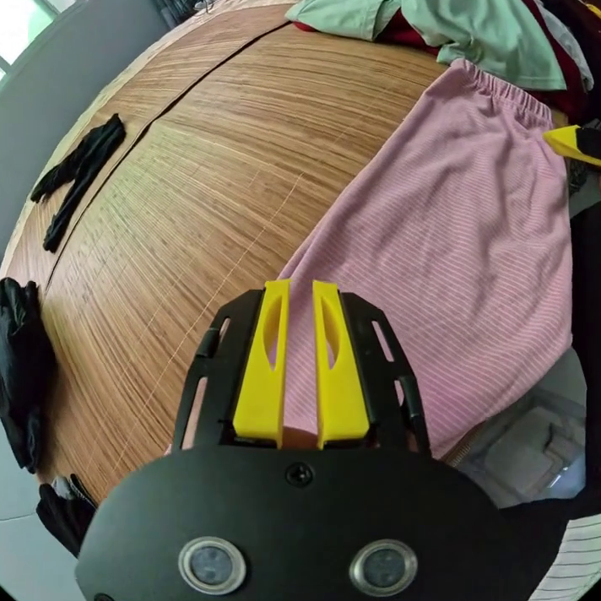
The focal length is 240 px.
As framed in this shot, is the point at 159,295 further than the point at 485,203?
Yes

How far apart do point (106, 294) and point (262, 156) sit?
370 millimetres

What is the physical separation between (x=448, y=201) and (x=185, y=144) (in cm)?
46.8

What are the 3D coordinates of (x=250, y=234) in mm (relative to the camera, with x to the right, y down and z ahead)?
(-67, -88, 305)

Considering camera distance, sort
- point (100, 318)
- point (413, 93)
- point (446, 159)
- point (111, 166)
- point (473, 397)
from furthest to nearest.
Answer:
point (111, 166)
point (100, 318)
point (413, 93)
point (446, 159)
point (473, 397)

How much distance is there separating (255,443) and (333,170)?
32.3 cm

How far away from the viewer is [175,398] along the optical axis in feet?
0.948

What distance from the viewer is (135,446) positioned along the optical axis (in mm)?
297

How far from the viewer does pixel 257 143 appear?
0.333 m

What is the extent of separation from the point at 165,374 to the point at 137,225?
10.75 inches

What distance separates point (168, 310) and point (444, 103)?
52.8 cm

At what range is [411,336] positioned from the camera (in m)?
0.218

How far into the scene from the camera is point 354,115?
0.304m

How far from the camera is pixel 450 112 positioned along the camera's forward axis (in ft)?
0.799

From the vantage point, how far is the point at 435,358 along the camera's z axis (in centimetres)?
20.8

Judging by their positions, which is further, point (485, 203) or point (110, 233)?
point (110, 233)

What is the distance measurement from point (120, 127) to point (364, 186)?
0.720 m

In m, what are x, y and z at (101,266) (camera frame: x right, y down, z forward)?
(-0.397, -0.064, 0.373)

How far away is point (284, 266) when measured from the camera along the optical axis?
0.935ft

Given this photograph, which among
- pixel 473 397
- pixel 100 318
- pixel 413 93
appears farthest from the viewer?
pixel 100 318

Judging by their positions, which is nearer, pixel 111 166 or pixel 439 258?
pixel 439 258

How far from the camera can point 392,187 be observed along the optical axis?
244 millimetres

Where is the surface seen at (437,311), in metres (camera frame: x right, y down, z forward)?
(0.137, 0.012, 0.215)
